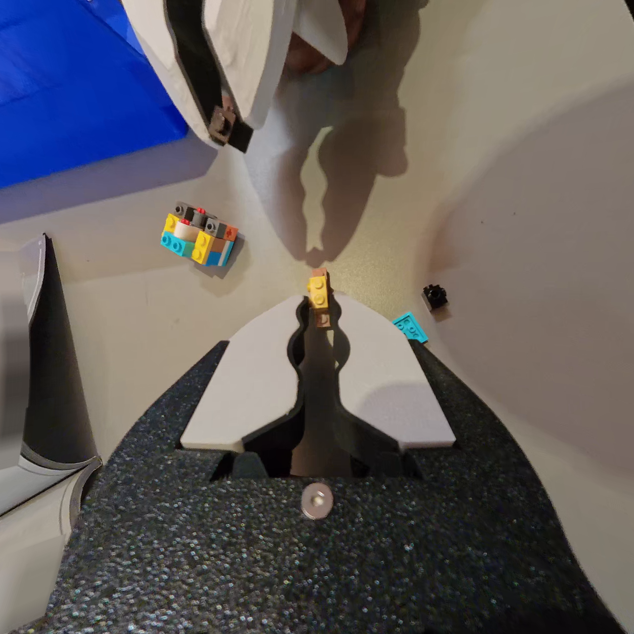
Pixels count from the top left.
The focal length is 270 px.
Prompt: the depth at the surface at column 69, row 363? A rough figure will do.
Response: 7 inches

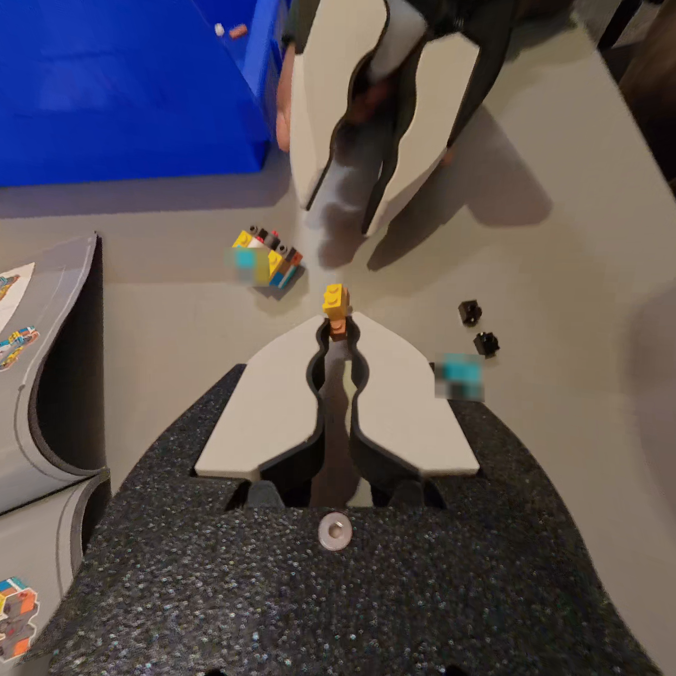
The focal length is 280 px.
Prompt: the depth at the big blue bin at column 128, row 91? A rough figure will do.
Response: 6 inches

